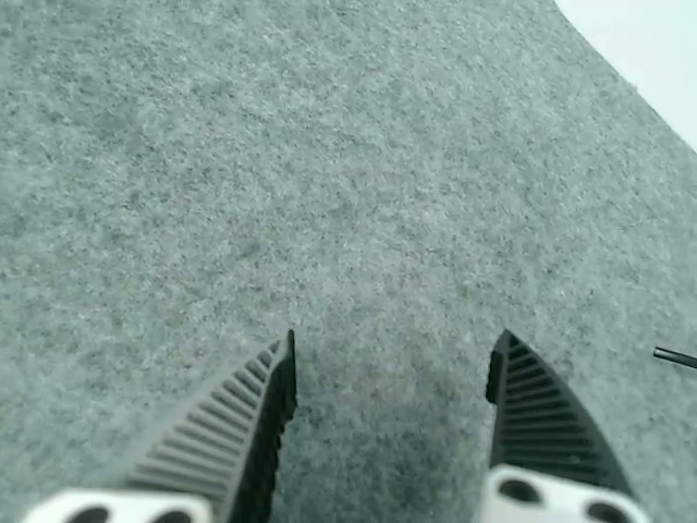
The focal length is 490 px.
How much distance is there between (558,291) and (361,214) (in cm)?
11.6

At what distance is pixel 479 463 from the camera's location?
196 mm

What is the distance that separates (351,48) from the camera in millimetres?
259

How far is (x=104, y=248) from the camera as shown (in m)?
0.17

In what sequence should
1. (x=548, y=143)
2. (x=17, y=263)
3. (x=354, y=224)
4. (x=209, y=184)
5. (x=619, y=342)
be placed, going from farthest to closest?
(x=548, y=143) > (x=619, y=342) > (x=354, y=224) > (x=209, y=184) > (x=17, y=263)

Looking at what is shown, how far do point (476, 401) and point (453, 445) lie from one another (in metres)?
0.02

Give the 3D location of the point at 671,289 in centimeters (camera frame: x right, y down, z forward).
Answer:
(20.0, 1.6, 30.3)

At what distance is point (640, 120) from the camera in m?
0.37

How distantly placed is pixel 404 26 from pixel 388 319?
182 mm

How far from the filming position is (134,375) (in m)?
0.15

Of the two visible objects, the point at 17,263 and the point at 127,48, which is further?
the point at 127,48

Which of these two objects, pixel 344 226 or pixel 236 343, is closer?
pixel 236 343

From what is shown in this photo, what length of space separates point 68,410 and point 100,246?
5.3cm

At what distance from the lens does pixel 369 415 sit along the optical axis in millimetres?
183

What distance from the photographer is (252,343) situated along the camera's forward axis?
174 mm

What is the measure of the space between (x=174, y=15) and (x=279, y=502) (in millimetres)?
201

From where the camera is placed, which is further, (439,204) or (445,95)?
(445,95)

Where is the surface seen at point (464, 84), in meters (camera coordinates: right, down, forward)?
(0.069, -0.105, 0.290)

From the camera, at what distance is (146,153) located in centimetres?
18.5

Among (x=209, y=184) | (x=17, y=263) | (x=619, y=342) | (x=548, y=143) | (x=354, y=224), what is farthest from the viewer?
(x=548, y=143)

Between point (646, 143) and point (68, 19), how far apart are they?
0.37 metres

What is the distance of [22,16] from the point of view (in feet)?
0.60

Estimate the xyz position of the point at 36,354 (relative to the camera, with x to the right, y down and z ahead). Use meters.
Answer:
(-0.091, 0.027, 0.145)
